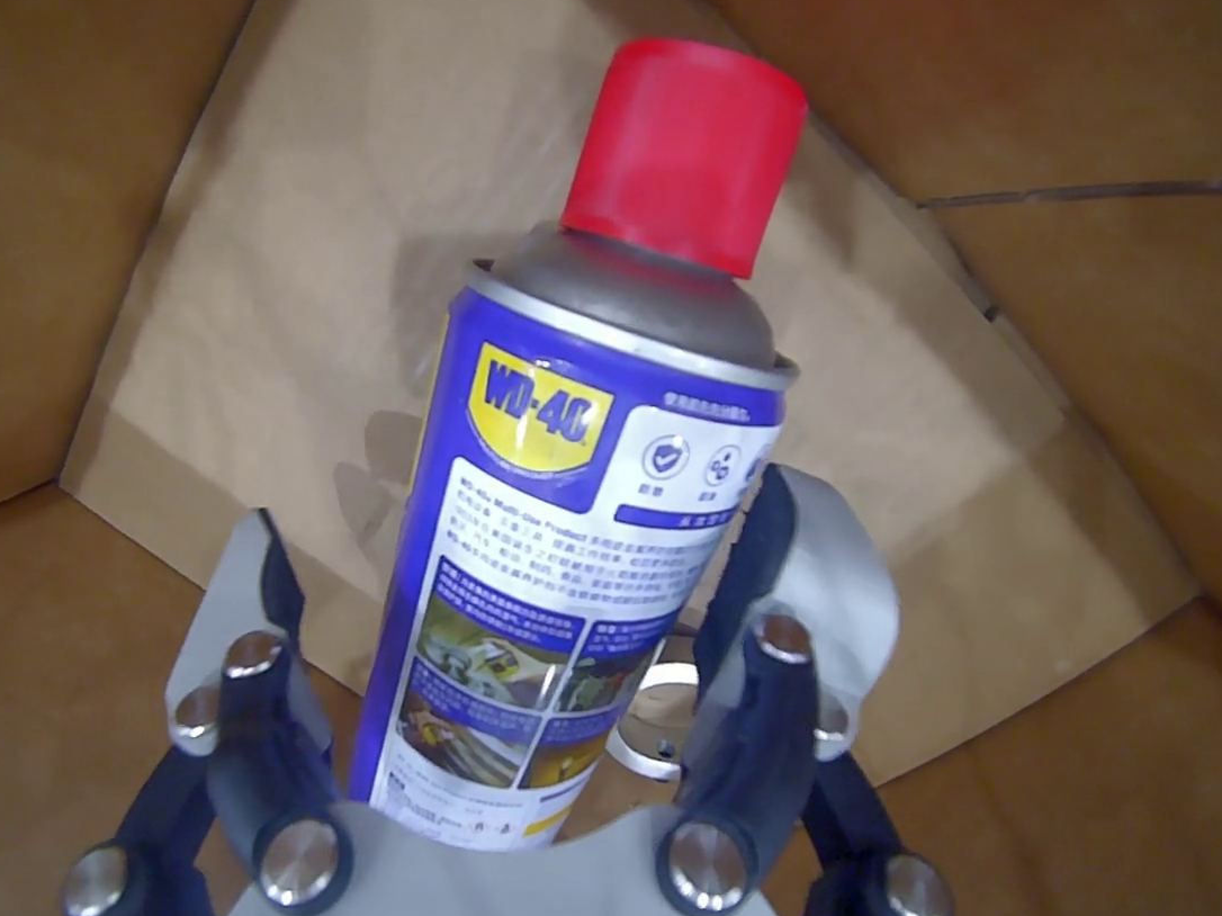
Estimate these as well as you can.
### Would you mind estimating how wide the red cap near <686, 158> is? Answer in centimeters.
3.1 centimeters

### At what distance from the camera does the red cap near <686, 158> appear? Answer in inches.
2.9 inches

